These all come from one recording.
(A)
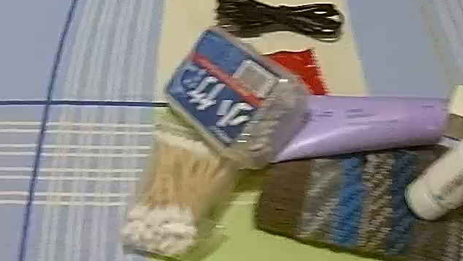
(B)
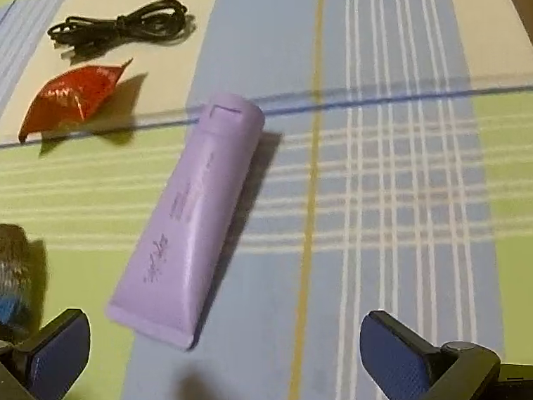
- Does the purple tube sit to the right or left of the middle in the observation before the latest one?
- Right.
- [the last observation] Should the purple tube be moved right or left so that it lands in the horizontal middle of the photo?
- Right.
